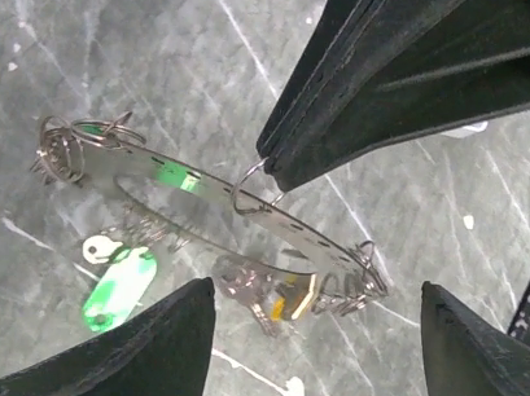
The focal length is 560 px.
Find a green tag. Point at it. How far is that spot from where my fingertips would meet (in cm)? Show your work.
Where the fingertips would meet: at (316, 293), depth ≈ 14.9 cm
Green tag: at (128, 276), depth ≈ 30.7 cm
Forward = object depth − fingertip depth = 30.7 − 14.9 = 15.8 cm
Right of the fingertips ≈ -11.0 cm
Down from the fingertips ≈ 0.9 cm
Total distance = √(forward² + right² + down²) = √(15.8² + (-11.0)² + 0.9²) = 19.3 cm
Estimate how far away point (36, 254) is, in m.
0.289
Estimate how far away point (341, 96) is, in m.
0.128
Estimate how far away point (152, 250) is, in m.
0.314
